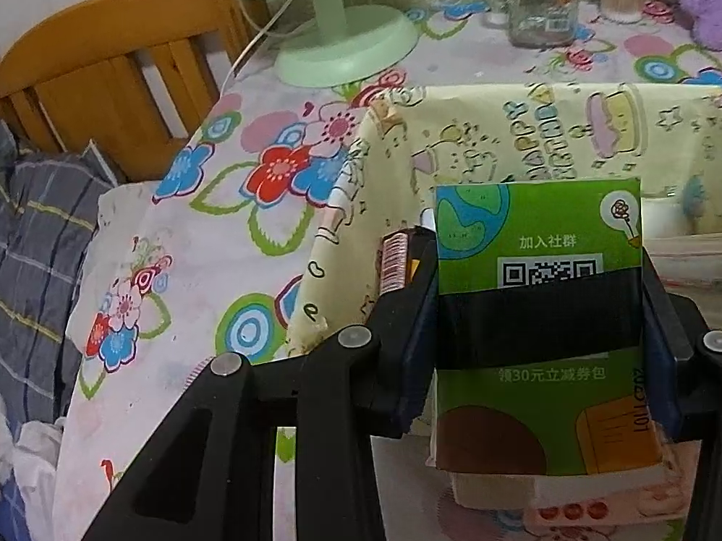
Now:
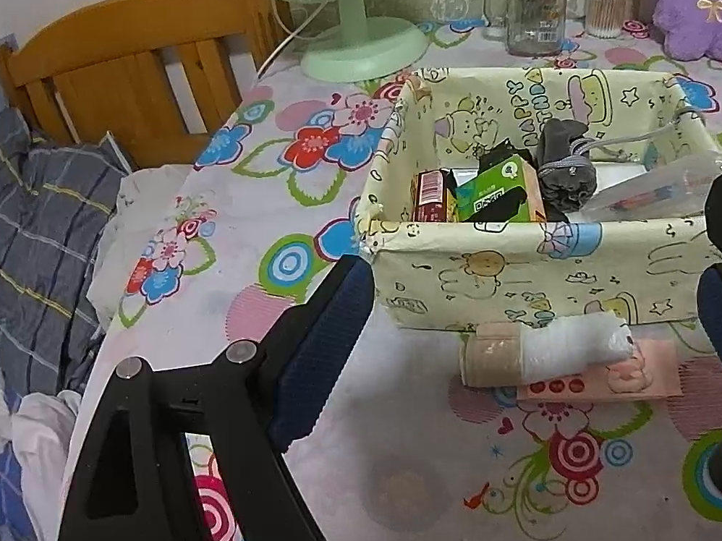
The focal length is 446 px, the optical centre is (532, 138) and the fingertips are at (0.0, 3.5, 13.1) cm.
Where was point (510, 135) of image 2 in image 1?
[512, 171]
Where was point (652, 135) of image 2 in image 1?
[698, 168]
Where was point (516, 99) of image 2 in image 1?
[518, 126]
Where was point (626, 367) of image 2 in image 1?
[661, 485]
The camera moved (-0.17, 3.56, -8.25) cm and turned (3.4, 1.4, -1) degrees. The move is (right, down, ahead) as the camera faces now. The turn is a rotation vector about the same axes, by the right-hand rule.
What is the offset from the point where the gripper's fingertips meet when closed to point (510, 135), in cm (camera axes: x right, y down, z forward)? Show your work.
Match in image 1: (512, 171)
Lens distortion: small
Without the rotation = (512, 171) rotated by (-3.4, -1.4, 1) degrees = (500, 197)
Shift in y = 197 - 135 = 62 px
Pixels from centre = 197 - 138 = 59 px
Depth = (focal length * move down - pixels from centre * move ahead) / shift = (446 * 3.56 - 59 * (-8.25)) / 62 = (1587.76 - (-486.75)) / 62 = 2074.51 / 62 = 33.5 cm
Right of the camera = (x - centre x) * depth / focal length = (510 - 532) * 33.5 / 446 = -1.7 cm
Down from the camera = (y - centre y) * depth / focal length = (135 - 138) * 33.5 / 446 = -0.2 cm
From the fingertips = (right, down, depth) - fingertips = (-1.7, -0.2, 33.5) - (0.0, 3.5, 13.1) = (-1.7, -3.7, 20.4) cm
Would the fingertips close on that exact spot? no
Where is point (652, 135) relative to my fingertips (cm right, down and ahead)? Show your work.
Match in image 1: (698, 168)
Lens distortion: small
Without the rotation = (698, 168) rotated by (-3.4, -1.4, 1) degrees = (686, 197)
Shift in y = 197 - 135 = 62 px
Pixels from centre = 197 - 138 = 59 px
Depth = (focal length * move down - pixels from centre * move ahead) / shift = (446 * 3.56 - 59 * (-8.25)) / 62 = (1587.76 - (-486.75)) / 62 = 2074.51 / 62 = 33.5 cm
Right of the camera ≈ 9.3 cm
Down from the camera ≈ -0.3 cm
From the fingertips = (right, down, depth) - fingertips = (9.3, -0.3, 33.5) - (0.0, 3.5, 13.1) = (9.3, -3.8, 20.4) cm
Would the fingertips close on that exact spot? no
